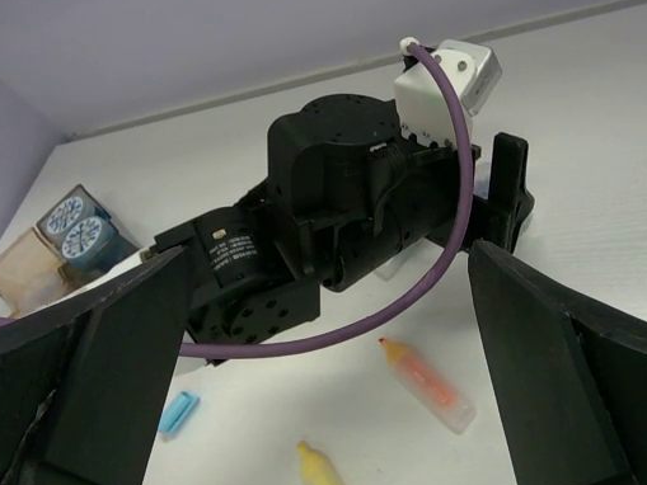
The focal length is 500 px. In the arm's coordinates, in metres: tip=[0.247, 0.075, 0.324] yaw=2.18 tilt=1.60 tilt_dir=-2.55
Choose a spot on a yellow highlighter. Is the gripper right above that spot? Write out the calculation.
Yellow highlighter: pixel (313, 462)
Spot straight below the gripper: (508, 478)
Gap right in the picture ≈ -0.153 m
Gap up in the picture ≈ 0.023 m
Picture right, in the arm's axes = (cos(yaw), sin(yaw)) = (cos(2.18), sin(2.18)) = (-0.572, 0.820)
Picture up, in the arm's axes = (-sin(yaw), cos(yaw)) = (-0.820, -0.572)
Move = gap right × picture right + gap up × picture up = -0.153 × (-0.572, 0.820) + 0.023 × (-0.820, -0.572) = (0.069, -0.139) m
New position = tip + move = (0.247, 0.075) + (0.069, -0.139) = (0.316, -0.064) m
Distance to move = √(0.069² + (-0.139)²) = 0.155 m
Lined up (within 0.02 m)? 0.155 ≥ 0.02, so no
